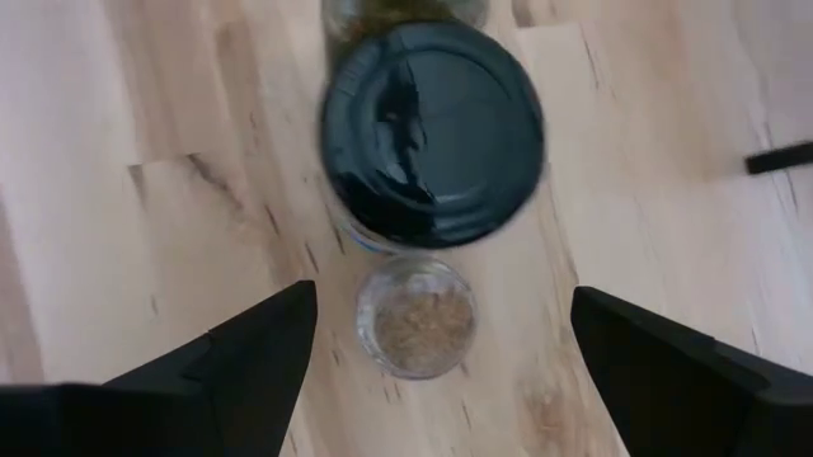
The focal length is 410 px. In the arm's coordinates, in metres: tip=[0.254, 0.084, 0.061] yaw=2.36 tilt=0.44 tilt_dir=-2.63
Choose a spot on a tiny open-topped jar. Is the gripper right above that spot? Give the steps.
Tiny open-topped jar: at (416, 316)
Going straight down, the gripper lands at: (439, 296)
Gap right in the picture ≈ -0.006 m
Gap up in the picture ≈ -0.005 m
Picture right, in the arm's axes = (cos(yaw), sin(yaw)) = (cos(2.36), sin(2.36)) = (-0.710, 0.704)
Picture up, in the arm's axes = (-sin(yaw), cos(yaw)) = (-0.704, -0.710)
Move = gap right * picture right + gap up * picture up = -0.006 * (-0.710, 0.704) + (-0.005) * (-0.704, -0.710) = (0.008, -0.001) m
Target = tip + move = (0.254, 0.084) + (0.008, -0.001) = (0.262, 0.083) m
Length of the move = sqrt(0.008^2 + (-0.001)^2) = 0.008 m
Lined up (within 0.02 m)? 0.008 < 0.02, so yes
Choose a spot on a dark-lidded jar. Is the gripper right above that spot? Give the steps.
Dark-lidded jar: at (432, 133)
Going straight down, the gripper lands at: (439, 296)
Gap right in the picture ≈ -0.010 m
Gap up in the picture ≈ 0.035 m
Picture right, in the arm's axes = (cos(yaw), sin(yaw)) = (cos(2.36), sin(2.36)) = (-0.710, 0.704)
Picture up, in the arm's axes = (-sin(yaw), cos(yaw)) = (-0.704, -0.710)
Move = gap right * picture right + gap up * picture up = -0.010 * (-0.710, 0.704) + 0.035 * (-0.704, -0.710) = (-0.018, -0.032) m
Target = tip + move = (0.254, 0.084) + (-0.018, -0.032) = (0.236, 0.052) m
Length of the move = sqrt((-0.018)^2 + (-0.032)^2) = 0.037 m
Lined up (within 0.02 m)? 0.037 >= 0.02, so no
